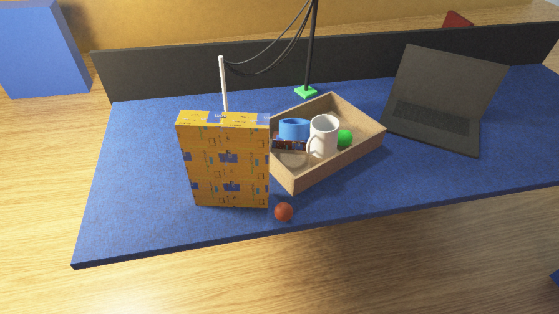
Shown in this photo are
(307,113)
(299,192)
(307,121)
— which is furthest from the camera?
(307,113)

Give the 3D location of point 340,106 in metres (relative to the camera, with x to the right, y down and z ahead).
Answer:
(0.221, -0.185, 1.131)

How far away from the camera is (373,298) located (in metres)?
1.402

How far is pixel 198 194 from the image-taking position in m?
0.823

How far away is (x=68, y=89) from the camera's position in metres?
2.388

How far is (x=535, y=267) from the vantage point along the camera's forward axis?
60.37 inches

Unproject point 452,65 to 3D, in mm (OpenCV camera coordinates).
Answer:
(611, -325, 1100)

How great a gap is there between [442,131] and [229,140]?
804mm

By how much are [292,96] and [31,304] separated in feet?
4.665

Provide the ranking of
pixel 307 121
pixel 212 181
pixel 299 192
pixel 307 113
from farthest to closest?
pixel 307 113 > pixel 307 121 > pixel 299 192 > pixel 212 181

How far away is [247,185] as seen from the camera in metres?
0.791

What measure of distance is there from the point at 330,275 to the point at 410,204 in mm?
736

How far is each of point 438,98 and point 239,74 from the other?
75.4 centimetres

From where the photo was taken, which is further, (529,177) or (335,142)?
(529,177)

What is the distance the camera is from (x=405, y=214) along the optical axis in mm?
1730

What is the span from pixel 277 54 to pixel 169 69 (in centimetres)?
40.3

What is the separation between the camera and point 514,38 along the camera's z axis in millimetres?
1377

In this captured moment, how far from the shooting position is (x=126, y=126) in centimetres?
108.4

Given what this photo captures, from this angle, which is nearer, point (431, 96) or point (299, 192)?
point (299, 192)

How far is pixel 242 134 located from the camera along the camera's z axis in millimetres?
669

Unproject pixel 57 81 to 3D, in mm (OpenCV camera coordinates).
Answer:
(-1659, -562, 2331)

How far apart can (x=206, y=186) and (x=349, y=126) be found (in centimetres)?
57.5

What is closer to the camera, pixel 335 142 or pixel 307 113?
pixel 335 142
